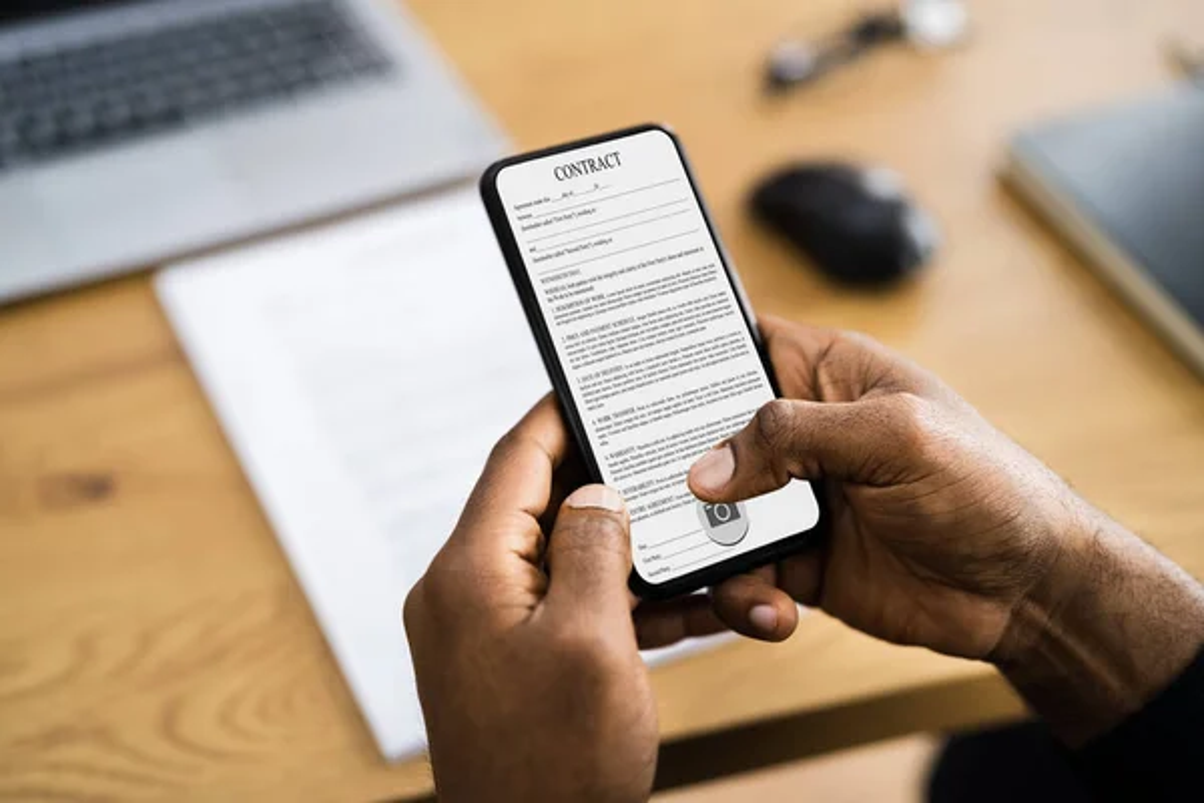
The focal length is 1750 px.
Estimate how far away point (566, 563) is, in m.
0.57
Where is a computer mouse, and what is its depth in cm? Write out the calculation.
Position in the image: (847, 219)
Edge pixels: (757, 185), (932, 251)
Apparent size = sqrt((932 - 757)**2 + (251 - 185)**2) = 187 px
True size ~ 8.1 cm
Distance from the camera = focal length * true size / apparent size = 1750 * 8.1 / 187 = 75.8 cm
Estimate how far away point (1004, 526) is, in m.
0.61
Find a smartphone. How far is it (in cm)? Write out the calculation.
Position in the image: (647, 346)
Edge pixels: (570, 145), (731, 575)
Apparent size = sqrt((731 - 570)**2 + (575 - 145)**2) = 459 px
True size ~ 16.2 cm
Distance from the camera = focal length * true size / apparent size = 1750 * 16.2 / 459 = 61.8 cm
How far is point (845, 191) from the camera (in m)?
0.77
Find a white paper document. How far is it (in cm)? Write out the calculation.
Position in the image: (362, 410)
Edge pixels: (354, 221), (386, 755)
Apparent size = sqrt((386 - 354)**2 + (755 - 221)**2) = 535 px
True size ~ 22.0 cm
Distance from the camera = focal length * true size / apparent size = 1750 * 22.0 / 535 = 72.0 cm
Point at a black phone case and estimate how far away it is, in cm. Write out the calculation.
Position in the image: (564, 392)
Edge pixels: (532, 151), (737, 573)
Apparent size = sqrt((737 - 532)**2 + (573 - 151)**2) = 469 px
True size ~ 16.5 cm
Distance from the camera = focal length * true size / apparent size = 1750 * 16.5 / 469 = 61.6 cm
